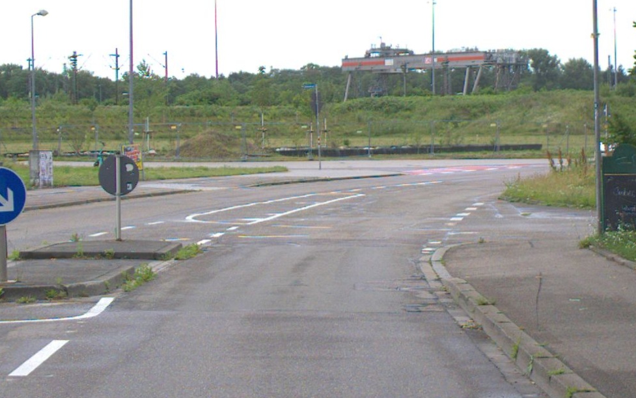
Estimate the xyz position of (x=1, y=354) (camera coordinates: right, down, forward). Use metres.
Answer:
(-2.35, 1.15, 16.53)

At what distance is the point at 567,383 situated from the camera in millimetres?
13695

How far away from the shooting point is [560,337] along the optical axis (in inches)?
662

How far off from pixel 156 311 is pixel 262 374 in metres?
6.13

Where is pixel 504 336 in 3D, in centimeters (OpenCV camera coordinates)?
(152, 111, 1819)

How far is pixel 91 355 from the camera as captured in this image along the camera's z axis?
54.6 ft

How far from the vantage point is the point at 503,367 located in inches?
625

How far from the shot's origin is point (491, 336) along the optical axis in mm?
18635

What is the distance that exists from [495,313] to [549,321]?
1.24 m

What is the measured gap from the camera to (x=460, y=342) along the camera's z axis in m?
18.0

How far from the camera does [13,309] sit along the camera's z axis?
22072 mm

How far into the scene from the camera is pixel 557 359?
15.1m

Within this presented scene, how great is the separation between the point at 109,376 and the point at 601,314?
536 cm

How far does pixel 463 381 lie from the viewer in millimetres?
14943

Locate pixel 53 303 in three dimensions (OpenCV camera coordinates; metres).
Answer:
(-2.61, 1.03, 22.00)
